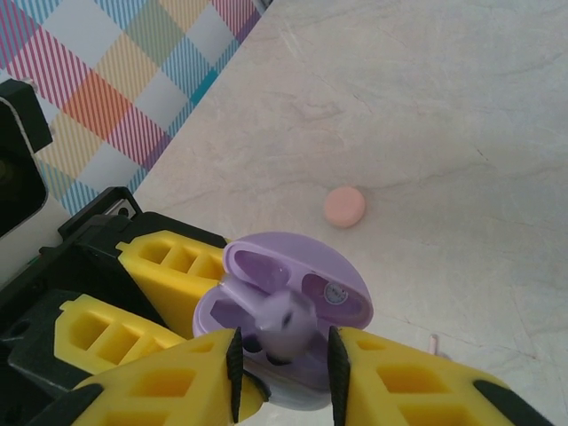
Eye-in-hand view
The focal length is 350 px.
From where the picture was taken, the table located at (444, 106) is about 41.2 centimeters away.
In the depth comparison of the pink disc located at (344, 207) and the point at (62, 203), the closer one is the pink disc located at (344, 207).
Between the point at (196, 238) and the point at (280, 353), the one lying at greater depth is the point at (196, 238).
Straight-line distance, the table located at (444, 106) to the point at (280, 353): 40.8 centimeters.
Seen from the camera, the point at (323, 390) lies at a depth of 9.4 centimeters.
The image puts the point at (280, 327) at a depth of 9.5 centimeters.
The image puts the point at (514, 375) at a depth of 27.2 centimeters.
The distance from the camera to the point at (478, 358) is 28.8 centimeters.
